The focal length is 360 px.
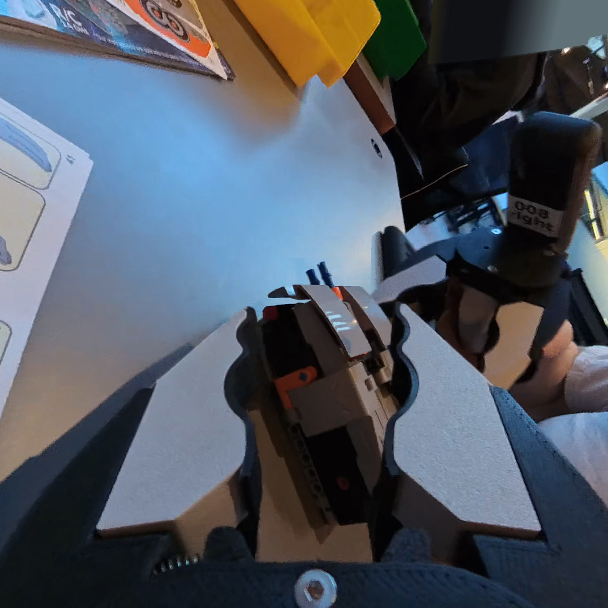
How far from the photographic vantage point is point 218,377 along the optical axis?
9.5 centimetres

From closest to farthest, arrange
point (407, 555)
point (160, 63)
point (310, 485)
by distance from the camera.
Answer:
point (407, 555) < point (310, 485) < point (160, 63)

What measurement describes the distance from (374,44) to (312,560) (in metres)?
0.863

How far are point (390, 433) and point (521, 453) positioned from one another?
0.088 feet

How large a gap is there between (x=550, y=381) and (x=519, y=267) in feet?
0.799

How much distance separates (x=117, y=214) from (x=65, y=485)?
12.6 cm

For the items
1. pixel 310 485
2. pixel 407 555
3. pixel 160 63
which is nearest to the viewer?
pixel 407 555

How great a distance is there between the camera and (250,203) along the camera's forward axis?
0.252 meters

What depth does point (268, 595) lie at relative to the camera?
46 mm

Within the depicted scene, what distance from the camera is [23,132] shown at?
0.149 metres

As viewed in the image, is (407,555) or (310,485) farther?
(310,485)

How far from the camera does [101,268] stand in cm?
14.8

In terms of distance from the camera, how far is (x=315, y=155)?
38.6cm

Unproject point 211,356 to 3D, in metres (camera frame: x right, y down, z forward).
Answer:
(-0.026, 0.016, 0.104)

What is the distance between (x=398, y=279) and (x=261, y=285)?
4.04 inches

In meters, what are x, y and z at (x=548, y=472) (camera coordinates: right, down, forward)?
(0.048, 0.033, 0.064)

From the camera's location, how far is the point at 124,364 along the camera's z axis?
13.7 centimetres

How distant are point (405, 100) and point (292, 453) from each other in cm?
101.7

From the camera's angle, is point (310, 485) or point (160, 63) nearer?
point (310, 485)

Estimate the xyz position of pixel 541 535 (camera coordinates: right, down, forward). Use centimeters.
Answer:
(4.0, 3.9, 5.4)

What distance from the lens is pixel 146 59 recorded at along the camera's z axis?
229mm

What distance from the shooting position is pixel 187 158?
220 mm
